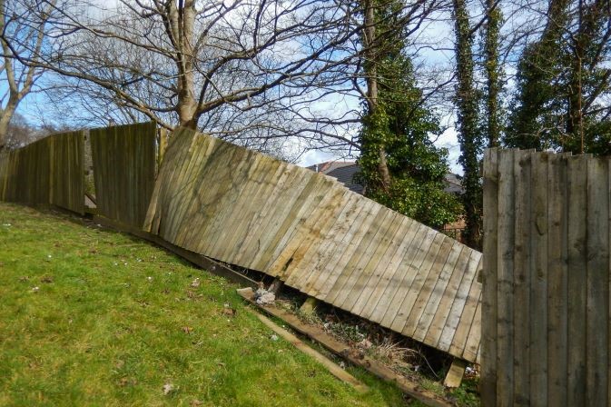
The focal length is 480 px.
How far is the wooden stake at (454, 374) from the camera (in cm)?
471.1
